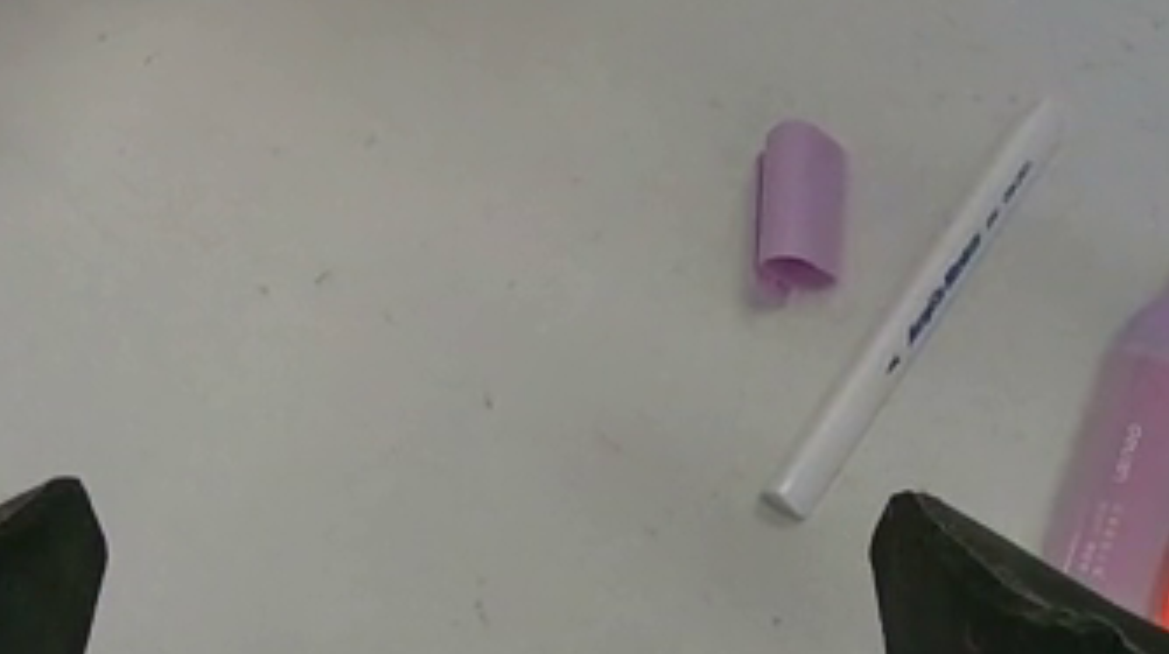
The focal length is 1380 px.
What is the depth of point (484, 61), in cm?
40.8
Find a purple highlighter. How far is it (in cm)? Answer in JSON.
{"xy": [1139, 424], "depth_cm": 30.7}
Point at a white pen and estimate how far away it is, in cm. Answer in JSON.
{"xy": [908, 333], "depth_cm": 33.5}
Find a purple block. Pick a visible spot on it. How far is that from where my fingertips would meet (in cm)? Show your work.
Where the fingertips would meet: pixel (481, 526), depth ≈ 14.9 cm
Purple block: pixel (799, 201), depth ≈ 34.3 cm
Ahead = object depth - fingertip depth = 34.3 - 14.9 = 19.4 cm
Right of the fingertips ≈ 7.1 cm
Down from the fingertips ≈ -6.0 cm
Straight-line distance = sqrt(ahead^2 + right^2 + down^2) = sqrt(19.4^2 + 7.1^2 + (-6.0)^2) = 21.5 cm
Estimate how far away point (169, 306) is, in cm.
41.2
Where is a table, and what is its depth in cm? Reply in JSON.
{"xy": [488, 529], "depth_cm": 35.7}
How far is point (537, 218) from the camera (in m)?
0.385
